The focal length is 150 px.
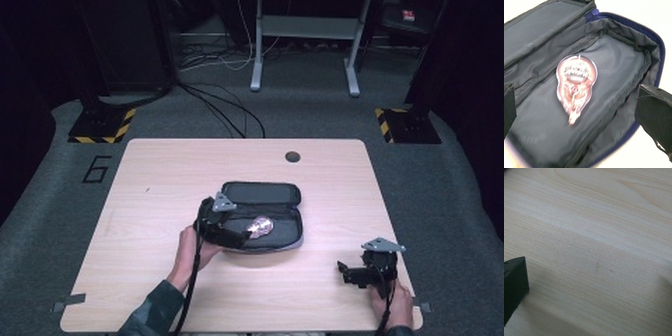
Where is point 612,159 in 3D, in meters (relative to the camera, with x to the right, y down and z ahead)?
(0.026, 0.083, 0.173)

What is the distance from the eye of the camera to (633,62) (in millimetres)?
226

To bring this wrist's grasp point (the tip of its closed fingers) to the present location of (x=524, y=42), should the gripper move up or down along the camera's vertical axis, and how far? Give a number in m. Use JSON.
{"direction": "up", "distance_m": 0.062}

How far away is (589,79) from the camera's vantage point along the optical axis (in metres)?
0.212

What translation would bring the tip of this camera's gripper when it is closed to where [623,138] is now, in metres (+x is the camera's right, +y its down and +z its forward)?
(0.042, 0.042, 0.033)

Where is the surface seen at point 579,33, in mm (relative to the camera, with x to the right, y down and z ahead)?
(-14, -75, 229)

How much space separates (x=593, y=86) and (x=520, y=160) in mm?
123

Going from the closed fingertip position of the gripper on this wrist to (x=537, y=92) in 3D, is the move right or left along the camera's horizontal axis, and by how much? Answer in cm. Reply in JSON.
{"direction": "left", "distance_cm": 5.6}

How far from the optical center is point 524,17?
22.3 cm

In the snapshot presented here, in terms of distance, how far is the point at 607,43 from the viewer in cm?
24.5

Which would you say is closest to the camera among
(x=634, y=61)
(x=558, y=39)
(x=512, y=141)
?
(x=512, y=141)

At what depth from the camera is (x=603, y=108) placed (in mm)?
185

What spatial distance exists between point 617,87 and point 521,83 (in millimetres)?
122

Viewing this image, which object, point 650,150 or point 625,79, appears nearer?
point 650,150

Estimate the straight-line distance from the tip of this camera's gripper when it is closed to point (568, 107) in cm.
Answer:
8.1

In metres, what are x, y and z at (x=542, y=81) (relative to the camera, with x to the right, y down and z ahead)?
(-0.062, -0.003, 0.202)

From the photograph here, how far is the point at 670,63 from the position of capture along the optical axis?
257mm

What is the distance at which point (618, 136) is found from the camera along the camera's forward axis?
0.502 ft

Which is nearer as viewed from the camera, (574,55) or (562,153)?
(562,153)

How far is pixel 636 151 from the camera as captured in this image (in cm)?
18.2

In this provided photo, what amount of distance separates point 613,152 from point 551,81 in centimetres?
11.9

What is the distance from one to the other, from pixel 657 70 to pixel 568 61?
0.115m

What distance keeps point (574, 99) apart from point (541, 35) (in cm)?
9.6

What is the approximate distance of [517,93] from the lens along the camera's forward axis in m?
0.183

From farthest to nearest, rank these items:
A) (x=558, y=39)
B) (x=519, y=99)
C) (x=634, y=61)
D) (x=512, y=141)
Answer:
1. (x=634, y=61)
2. (x=558, y=39)
3. (x=519, y=99)
4. (x=512, y=141)
